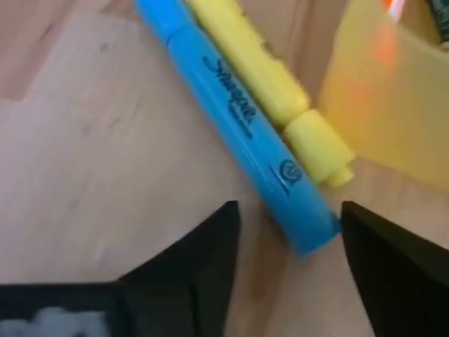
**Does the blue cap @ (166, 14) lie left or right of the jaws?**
left

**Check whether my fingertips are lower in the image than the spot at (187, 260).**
no

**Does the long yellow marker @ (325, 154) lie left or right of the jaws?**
right

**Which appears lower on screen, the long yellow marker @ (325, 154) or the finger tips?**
the finger tips

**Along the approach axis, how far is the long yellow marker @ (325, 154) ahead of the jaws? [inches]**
0.2 in

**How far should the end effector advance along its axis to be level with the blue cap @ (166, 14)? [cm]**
2.9 cm

